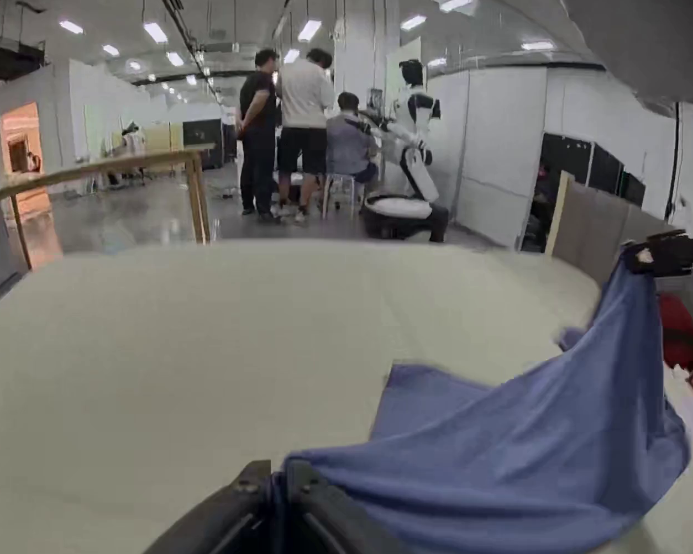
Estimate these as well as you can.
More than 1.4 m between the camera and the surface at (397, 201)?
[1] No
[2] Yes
2
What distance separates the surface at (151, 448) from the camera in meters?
0.3 m
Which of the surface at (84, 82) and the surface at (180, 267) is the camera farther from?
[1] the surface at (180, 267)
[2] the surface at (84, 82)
2
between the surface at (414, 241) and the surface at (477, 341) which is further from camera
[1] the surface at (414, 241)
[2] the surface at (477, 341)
1
